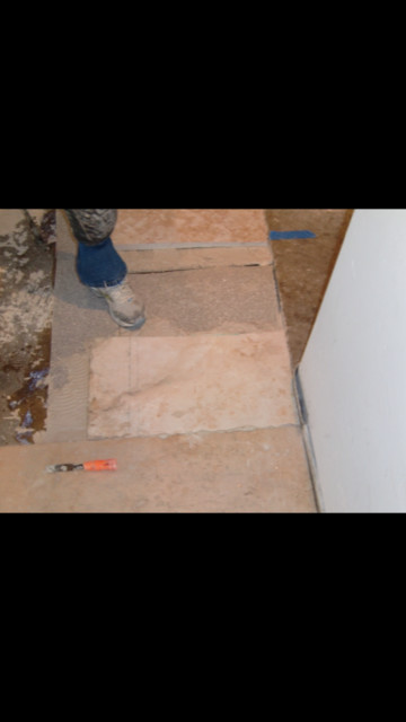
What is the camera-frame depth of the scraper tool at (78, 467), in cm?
164.6
